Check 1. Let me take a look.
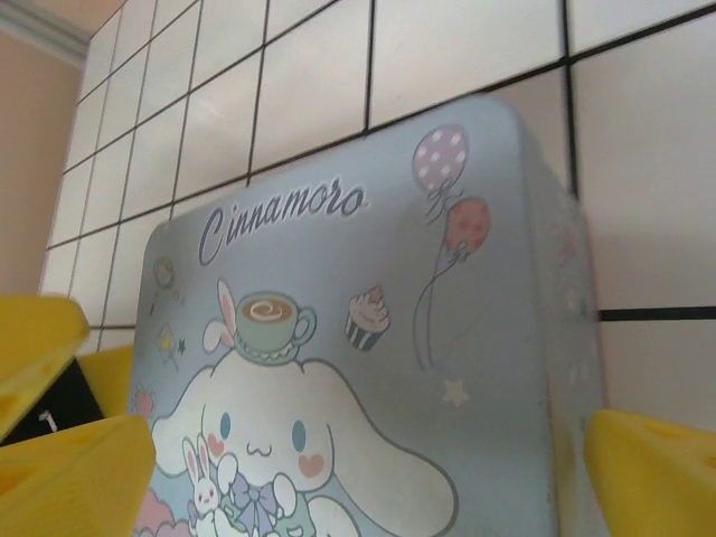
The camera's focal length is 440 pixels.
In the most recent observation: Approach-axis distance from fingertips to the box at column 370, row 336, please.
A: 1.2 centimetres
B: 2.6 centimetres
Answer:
B
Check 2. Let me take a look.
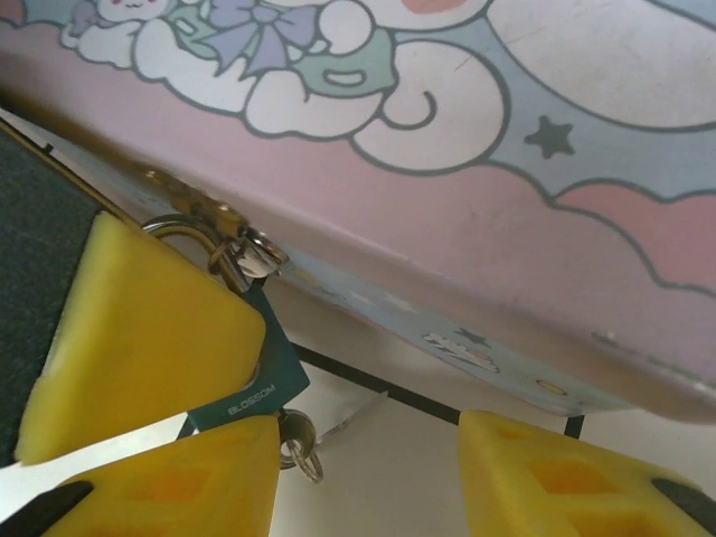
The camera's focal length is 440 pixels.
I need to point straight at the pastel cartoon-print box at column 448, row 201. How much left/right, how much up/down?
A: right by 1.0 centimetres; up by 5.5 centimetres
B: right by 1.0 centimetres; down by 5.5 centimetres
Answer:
A
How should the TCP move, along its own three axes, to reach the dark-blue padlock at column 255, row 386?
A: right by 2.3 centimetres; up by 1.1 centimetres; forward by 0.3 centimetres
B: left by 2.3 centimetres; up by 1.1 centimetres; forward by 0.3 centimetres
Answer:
B
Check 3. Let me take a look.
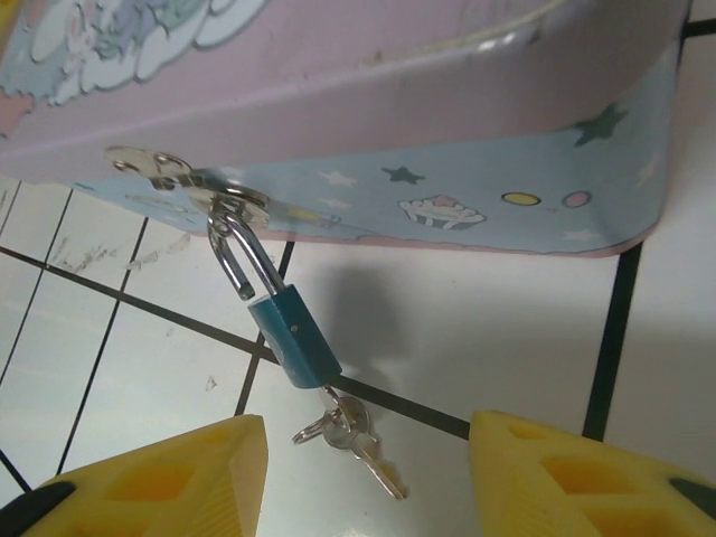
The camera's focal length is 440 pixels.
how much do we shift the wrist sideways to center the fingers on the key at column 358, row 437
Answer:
Left by 0.2 centimetres.
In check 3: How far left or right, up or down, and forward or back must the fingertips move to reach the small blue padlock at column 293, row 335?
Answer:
Left by 1.7 centimetres; up by 1.3 centimetres; forward by 1.8 centimetres.
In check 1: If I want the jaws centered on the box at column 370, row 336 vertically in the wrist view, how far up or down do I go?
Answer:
Up by 0.8 centimetres.
